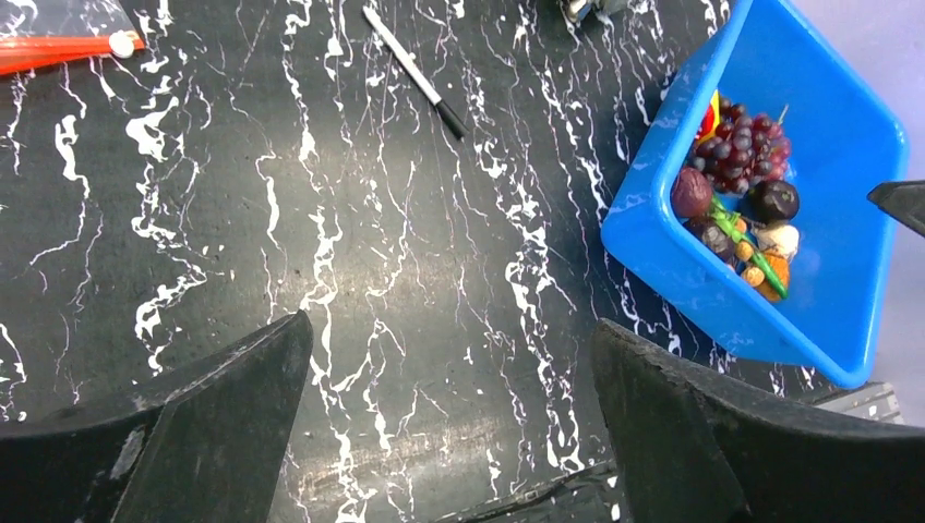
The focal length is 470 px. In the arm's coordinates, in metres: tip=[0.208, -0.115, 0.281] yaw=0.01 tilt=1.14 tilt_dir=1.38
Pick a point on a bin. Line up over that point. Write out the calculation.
Bin: at (655, 263)
Going straight down, the gripper lands at: (322, 355)
Gap right in the image ≈ 0.320 m
Gap up in the image ≈ 0.097 m
Image right, in the arm's axes = (cos(yaw), sin(yaw)) = (cos(0.01), sin(0.01)) = (1.000, 0.010)
Image up, in the arm's axes = (-sin(yaw), cos(yaw)) = (-0.010, 1.000)
Move = gap right × image right + gap up × image up = 0.320 × (1.000, 0.010) + 0.097 × (-0.010, 1.000) = (0.319, 0.100) m
Target = tip + move = (0.208, -0.115) + (0.319, 0.100) = (0.527, -0.015) m
Distance to move = √(0.319² + 0.100²) = 0.334 m
Lined up before the move (within 0.02 m)? 0.334 ≥ 0.02, so no
